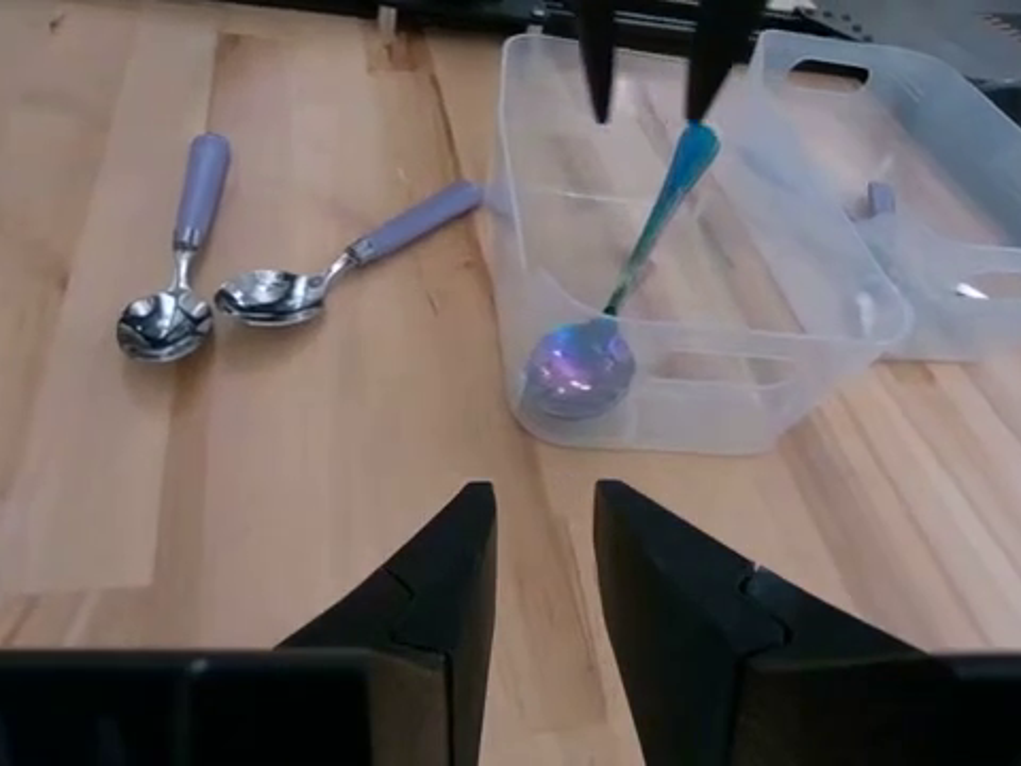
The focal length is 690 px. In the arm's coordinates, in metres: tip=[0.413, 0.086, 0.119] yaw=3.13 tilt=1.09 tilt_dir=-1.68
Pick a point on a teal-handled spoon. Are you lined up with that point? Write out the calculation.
Teal-handled spoon: pixel (624, 288)
Spot straight below the gripper: (443, 733)
Error right in the image ≈ 0.081 m
Error up in the image ≈ 0.209 m
Image right, in the arm's axes = (cos(yaw), sin(yaw)) = (cos(3.13), sin(3.13)) = (-1.000, 0.012)
Image up, in the arm's axes = (-sin(yaw), cos(yaw)) = (-0.012, -1.000)
Move = error right × image right + error up × image up = 0.081 × (-1.000, 0.012) + 0.209 × (-0.012, -1.000) = (-0.084, -0.208) m
Target = tip + move = (0.413, 0.086) + (-0.084, -0.208) = (0.329, -0.122) m
Length of the move = √((-0.084)² + (-0.208)²) = 0.224 m
Lined up (within 0.02 m)? 0.224 ≥ 0.02, so no
